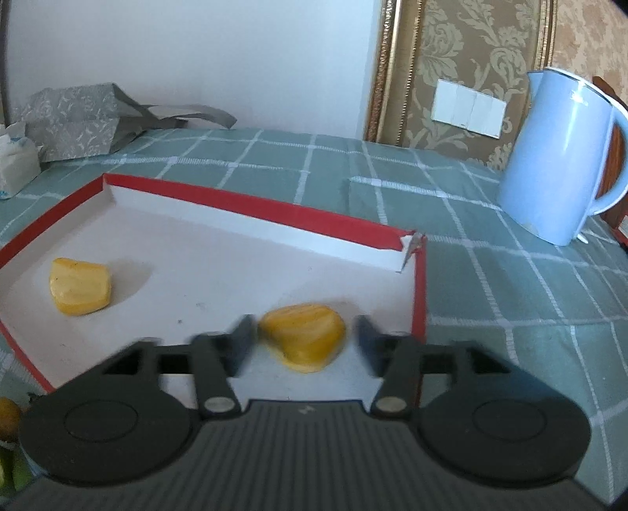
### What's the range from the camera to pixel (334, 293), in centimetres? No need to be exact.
20

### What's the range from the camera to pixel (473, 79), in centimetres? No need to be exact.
46

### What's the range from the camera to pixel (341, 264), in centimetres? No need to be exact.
22

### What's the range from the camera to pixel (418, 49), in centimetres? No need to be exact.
44

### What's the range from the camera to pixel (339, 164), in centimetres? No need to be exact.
40

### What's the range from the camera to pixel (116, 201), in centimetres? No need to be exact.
27

